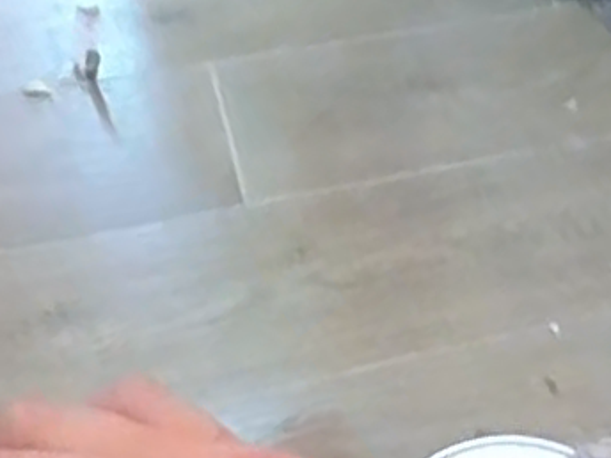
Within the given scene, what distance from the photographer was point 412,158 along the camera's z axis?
43.10 inches

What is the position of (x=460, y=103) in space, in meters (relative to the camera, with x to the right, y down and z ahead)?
(0.159, -0.128, 1.154)

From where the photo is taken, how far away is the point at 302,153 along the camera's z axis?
111.7 centimetres

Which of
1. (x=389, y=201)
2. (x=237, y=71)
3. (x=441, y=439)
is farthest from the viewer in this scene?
(x=237, y=71)

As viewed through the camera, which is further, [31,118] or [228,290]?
[31,118]

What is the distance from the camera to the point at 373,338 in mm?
986

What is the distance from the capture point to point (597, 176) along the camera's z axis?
109.1 cm

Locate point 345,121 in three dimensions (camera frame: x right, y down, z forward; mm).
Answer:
(41, -109, 1156)

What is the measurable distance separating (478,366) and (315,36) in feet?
1.422

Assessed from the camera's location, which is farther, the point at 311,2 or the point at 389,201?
the point at 311,2

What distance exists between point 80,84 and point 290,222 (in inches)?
11.37

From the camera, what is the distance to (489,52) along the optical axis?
119.1 centimetres

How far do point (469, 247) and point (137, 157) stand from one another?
1.115ft

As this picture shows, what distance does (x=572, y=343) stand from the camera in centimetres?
97.4

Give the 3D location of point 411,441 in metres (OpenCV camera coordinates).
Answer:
(0.087, 0.175, 0.939)

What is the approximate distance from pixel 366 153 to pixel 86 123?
0.933 ft

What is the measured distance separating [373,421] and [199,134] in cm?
35.9

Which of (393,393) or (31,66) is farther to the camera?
(31,66)

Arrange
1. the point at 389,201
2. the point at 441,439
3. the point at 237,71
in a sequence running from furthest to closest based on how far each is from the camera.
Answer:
the point at 237,71 > the point at 389,201 > the point at 441,439

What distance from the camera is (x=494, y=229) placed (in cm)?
103.9

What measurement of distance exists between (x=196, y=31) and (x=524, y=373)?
1.732 feet

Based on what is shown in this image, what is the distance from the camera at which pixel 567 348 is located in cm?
97.0

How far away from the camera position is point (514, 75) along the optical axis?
1170mm
